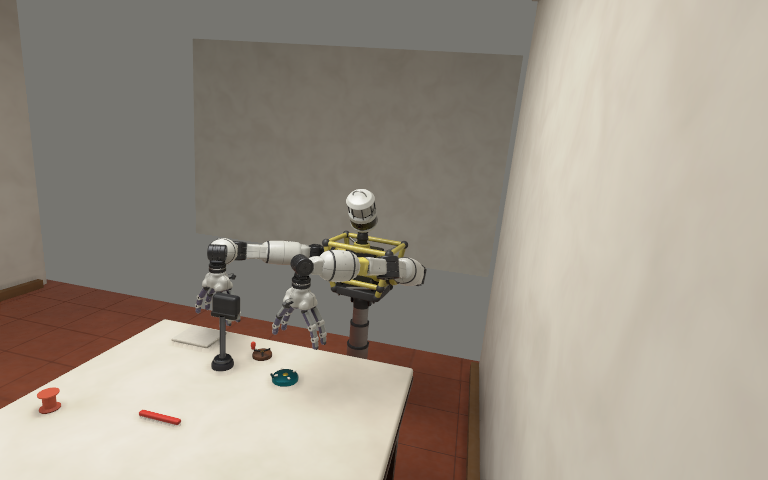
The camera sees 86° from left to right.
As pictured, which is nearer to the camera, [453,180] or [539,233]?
[539,233]

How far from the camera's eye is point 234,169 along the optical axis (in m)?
6.945

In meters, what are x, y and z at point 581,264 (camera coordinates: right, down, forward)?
(0.479, 0.059, 1.004)

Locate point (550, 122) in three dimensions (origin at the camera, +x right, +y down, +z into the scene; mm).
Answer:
(701, -495, 1743)

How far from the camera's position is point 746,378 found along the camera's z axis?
0.401 meters

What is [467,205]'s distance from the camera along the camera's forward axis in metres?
6.242

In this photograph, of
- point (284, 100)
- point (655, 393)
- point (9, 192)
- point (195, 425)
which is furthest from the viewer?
point (284, 100)

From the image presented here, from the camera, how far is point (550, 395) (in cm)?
112.0

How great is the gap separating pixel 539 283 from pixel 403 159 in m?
5.012

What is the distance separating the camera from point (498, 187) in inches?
239.74

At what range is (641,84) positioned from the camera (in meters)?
0.780

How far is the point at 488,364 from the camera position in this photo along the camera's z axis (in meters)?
2.910

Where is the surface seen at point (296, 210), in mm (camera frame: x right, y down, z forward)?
(-1450, -489, 6861)

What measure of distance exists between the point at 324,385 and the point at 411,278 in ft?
2.318

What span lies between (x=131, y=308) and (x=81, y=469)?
3.313 meters

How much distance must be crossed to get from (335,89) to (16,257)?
4.428 m

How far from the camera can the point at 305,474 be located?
4.692 ft

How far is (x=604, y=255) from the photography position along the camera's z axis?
851 millimetres

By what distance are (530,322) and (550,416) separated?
50.5 cm

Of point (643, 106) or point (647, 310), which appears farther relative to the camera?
point (643, 106)

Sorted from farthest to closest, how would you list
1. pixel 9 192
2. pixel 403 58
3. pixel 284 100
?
pixel 284 100, pixel 403 58, pixel 9 192

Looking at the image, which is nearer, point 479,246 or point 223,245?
point 223,245

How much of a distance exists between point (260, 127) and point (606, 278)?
6.629m
